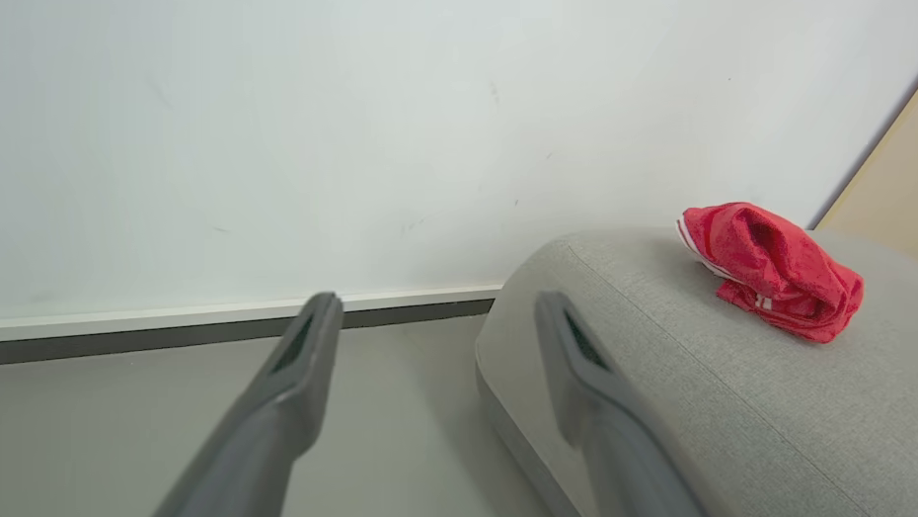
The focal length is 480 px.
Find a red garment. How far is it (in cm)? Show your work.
Pixel: (770, 271)
Edge pixels: (679, 220), (855, 312)
Size in the image = sqrt((855 - 679)^2 + (312 - 220)^2) = 199 px
Real size: about 18.4 cm
Depth = focal length * real size / size in the image = 480 * 18.4 / 199 = 44.4 cm
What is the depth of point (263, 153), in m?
0.60
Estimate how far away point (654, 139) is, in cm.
92.4
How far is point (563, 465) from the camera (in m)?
0.54
